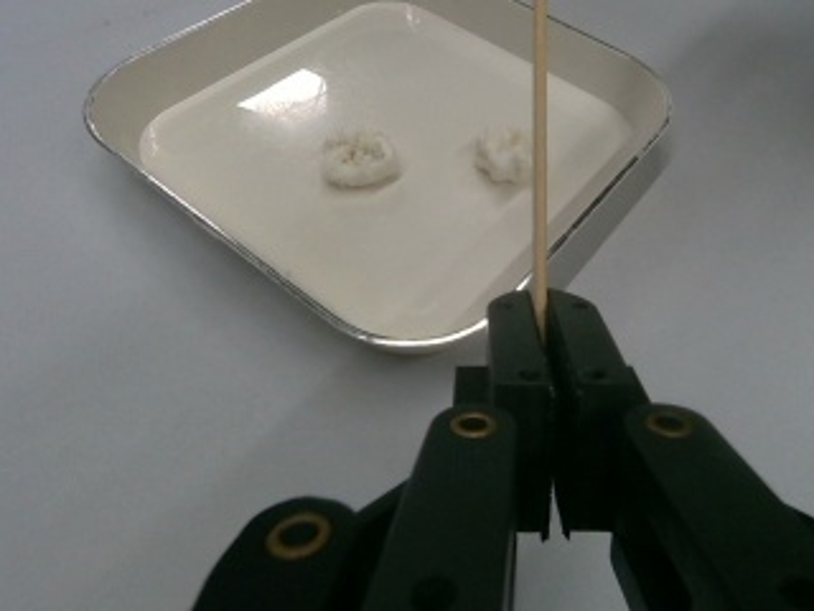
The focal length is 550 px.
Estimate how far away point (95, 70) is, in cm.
20.3
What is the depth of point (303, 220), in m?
0.170
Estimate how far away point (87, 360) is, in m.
0.141
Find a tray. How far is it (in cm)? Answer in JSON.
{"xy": [217, 110], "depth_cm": 19.3}
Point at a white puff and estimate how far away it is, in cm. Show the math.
Pixel: (359, 159)
Endpoints: (324, 159), (398, 159)
Size in pixels = 398 - 324 = 74 px
Actual size ≈ 2.3 cm
Distance = focal length × actual size / size in pixels = 550 × 2.3 / 74 = 17.1 cm
